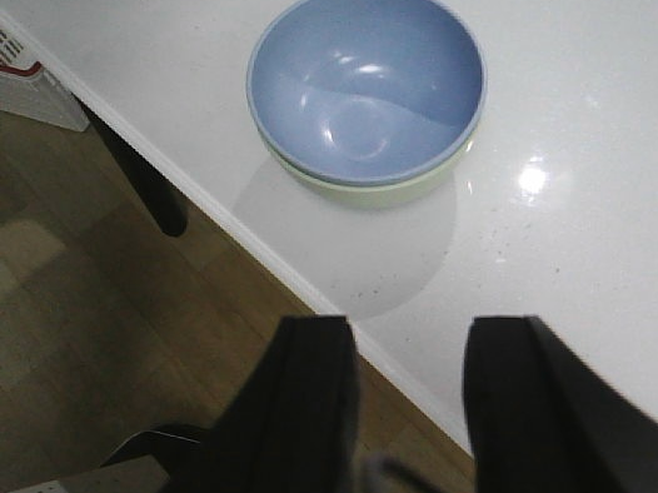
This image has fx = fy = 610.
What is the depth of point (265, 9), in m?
0.477
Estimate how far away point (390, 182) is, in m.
0.319
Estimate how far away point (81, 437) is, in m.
1.095
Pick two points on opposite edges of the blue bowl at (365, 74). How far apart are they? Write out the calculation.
Real span ≈ 13.3 cm
Edges: (247, 85), (483, 85)
Apparent span = 483 − 247 = 236 px
